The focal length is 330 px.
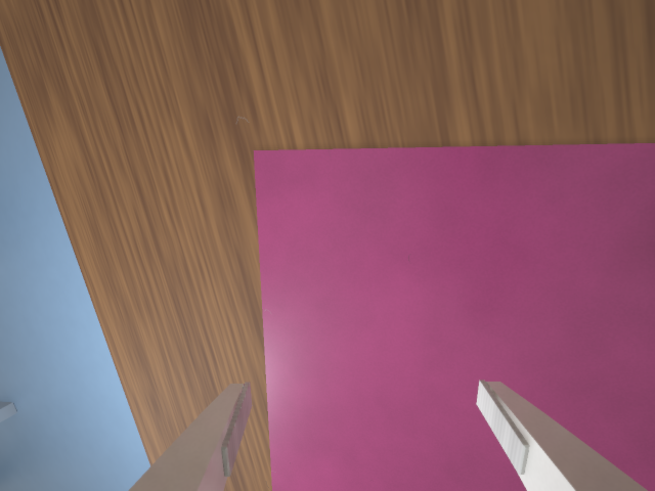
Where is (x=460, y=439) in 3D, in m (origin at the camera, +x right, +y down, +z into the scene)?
(0.056, 0.082, 0.140)

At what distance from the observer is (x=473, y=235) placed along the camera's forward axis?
0.393 ft

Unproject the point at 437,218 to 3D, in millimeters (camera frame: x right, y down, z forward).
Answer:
(41, -10, 123)

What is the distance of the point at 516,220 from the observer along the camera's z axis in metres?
0.114

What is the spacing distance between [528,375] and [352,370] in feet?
0.229

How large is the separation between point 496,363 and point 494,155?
7.8cm

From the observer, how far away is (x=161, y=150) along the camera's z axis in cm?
16.0

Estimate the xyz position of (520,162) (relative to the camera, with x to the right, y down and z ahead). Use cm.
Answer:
(6.4, -2.8, 10.9)

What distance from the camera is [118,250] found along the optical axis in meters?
0.187

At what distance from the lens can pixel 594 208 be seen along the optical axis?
0.105m

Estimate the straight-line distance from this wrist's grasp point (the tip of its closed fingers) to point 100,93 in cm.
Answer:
18.5

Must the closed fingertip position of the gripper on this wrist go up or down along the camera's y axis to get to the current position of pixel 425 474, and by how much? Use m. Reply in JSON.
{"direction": "down", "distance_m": 0.059}

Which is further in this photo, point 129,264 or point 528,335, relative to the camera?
point 129,264

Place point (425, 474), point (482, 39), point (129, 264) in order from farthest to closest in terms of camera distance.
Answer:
point (129, 264) > point (425, 474) > point (482, 39)

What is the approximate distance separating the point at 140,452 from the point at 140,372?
56.39 inches

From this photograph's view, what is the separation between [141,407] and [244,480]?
8.0 cm

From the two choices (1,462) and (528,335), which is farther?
(1,462)

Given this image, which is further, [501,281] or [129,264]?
[129,264]

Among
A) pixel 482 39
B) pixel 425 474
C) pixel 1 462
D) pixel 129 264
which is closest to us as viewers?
pixel 482 39

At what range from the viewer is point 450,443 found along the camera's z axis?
5.58 inches

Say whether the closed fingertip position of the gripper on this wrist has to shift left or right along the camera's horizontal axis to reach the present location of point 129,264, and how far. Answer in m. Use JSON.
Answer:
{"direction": "left", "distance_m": 0.123}

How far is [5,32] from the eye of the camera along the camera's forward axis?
0.178 metres

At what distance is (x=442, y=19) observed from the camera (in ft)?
0.355

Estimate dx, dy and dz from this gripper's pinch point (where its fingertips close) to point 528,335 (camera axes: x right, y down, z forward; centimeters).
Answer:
(6.2, -1.2, 2.0)

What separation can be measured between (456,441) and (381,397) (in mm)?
35

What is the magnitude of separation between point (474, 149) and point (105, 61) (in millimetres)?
173

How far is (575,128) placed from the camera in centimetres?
10.3
